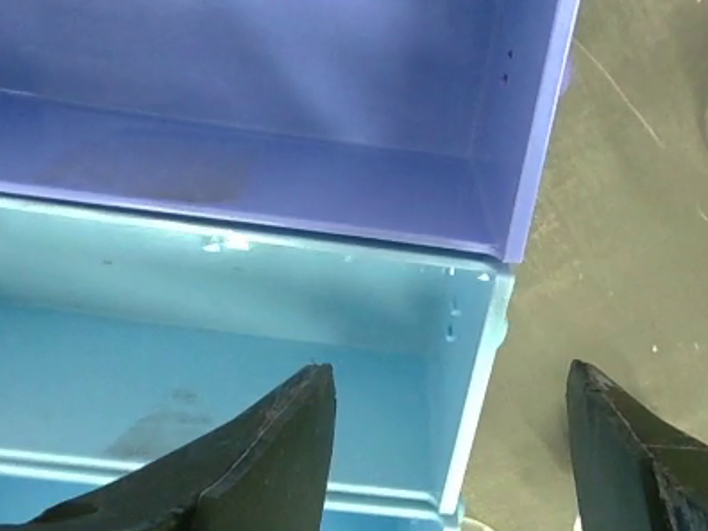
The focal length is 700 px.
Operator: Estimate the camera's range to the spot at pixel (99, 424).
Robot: 0.202 m
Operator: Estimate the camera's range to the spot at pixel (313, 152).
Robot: 0.206 m
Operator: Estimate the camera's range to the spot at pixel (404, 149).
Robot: 0.221 m
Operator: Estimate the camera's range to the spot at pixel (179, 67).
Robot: 0.215 m
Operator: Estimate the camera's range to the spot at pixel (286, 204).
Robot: 0.164 m
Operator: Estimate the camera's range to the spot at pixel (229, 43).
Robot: 0.211 m
